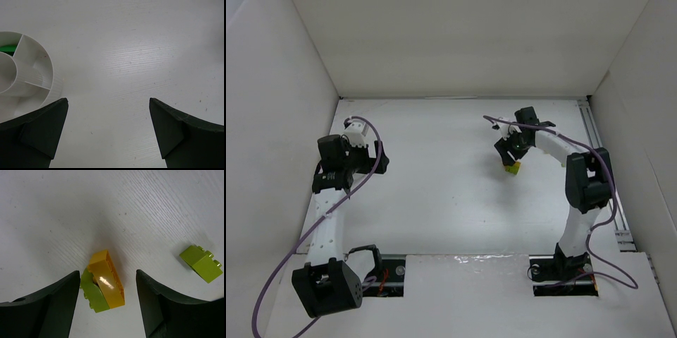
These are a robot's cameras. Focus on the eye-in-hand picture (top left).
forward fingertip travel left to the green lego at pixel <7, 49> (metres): 0.129
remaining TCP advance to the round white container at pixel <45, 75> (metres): 0.117
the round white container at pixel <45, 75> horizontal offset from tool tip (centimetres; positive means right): -13.6
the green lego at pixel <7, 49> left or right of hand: left
